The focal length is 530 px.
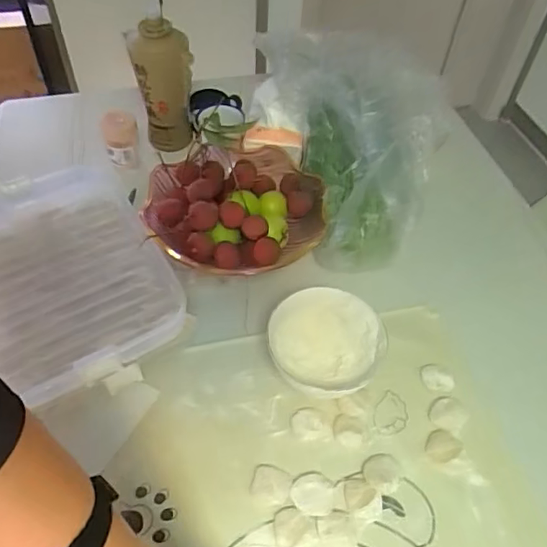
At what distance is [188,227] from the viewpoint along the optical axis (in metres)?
0.652

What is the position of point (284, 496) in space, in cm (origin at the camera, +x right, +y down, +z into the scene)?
(1.1, 22.1, 52.1)

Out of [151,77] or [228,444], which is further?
[151,77]

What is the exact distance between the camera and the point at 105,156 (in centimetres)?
77.1

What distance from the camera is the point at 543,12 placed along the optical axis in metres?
1.754

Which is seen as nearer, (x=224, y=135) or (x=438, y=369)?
(x=438, y=369)

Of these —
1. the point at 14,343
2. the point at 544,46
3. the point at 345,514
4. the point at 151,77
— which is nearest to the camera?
the point at 345,514

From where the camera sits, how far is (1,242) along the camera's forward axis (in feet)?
2.168

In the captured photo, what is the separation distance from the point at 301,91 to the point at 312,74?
0.090 feet

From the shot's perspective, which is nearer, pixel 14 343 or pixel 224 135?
pixel 14 343

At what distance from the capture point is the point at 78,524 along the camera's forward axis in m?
0.317

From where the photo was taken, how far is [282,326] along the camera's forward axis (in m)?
0.600

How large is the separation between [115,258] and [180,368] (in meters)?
0.157

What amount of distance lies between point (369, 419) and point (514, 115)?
1.761 metres

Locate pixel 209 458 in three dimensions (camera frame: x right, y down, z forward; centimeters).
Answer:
(-6.7, 19.3, 54.8)

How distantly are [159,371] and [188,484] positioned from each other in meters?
0.130

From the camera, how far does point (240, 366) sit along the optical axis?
61.1 cm

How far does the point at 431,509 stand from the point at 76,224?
0.531 meters

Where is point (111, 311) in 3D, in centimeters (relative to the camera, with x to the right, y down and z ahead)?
(-18.3, 4.3, 59.7)

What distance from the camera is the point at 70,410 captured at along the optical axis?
1.852 feet

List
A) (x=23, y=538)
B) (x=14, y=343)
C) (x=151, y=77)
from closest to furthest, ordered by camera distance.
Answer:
(x=23, y=538) → (x=14, y=343) → (x=151, y=77)

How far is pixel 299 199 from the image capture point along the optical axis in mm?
709

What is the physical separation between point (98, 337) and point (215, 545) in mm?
243
